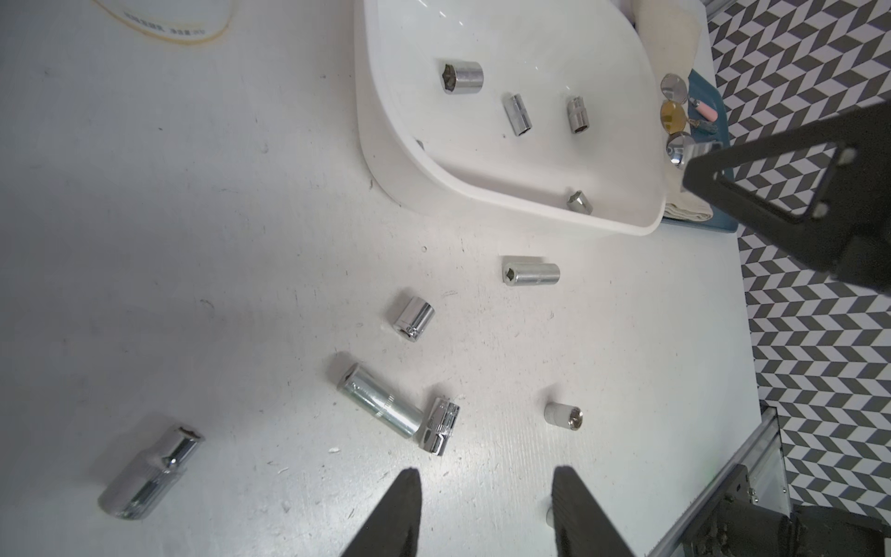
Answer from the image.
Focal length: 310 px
What's the lateral misalignment of the short socket at (561, 414) relative to the jaws, in millimeters? Roughly is fine. Don't use digits.
=> seventy-four millimetres right
Looking down the gripper's axis, how far ahead of the tips is the short socket at (561, 414), in millimeters? Roughly is fine. Don't use digits.
=> one hundred twelve millimetres
